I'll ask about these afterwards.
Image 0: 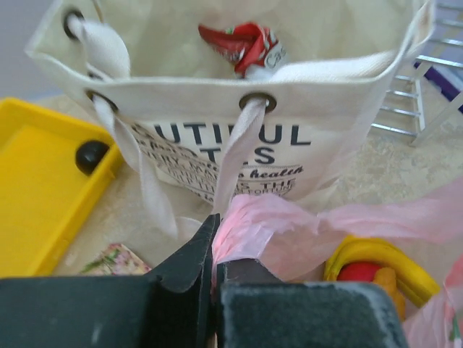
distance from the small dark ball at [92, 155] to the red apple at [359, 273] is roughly 44.9 centimeters
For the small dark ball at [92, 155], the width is 4.2 centimeters.
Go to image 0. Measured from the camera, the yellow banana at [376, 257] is 37.3 centimeters away.
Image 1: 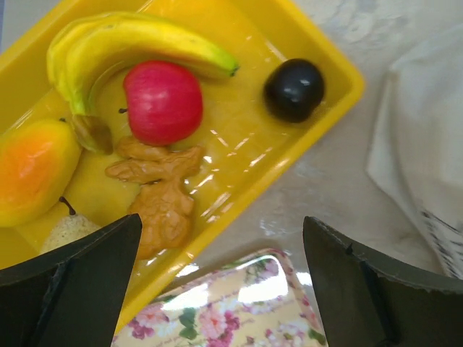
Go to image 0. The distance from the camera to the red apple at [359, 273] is 37.3 centimeters.
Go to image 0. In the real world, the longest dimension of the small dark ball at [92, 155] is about 5.9 centimeters.
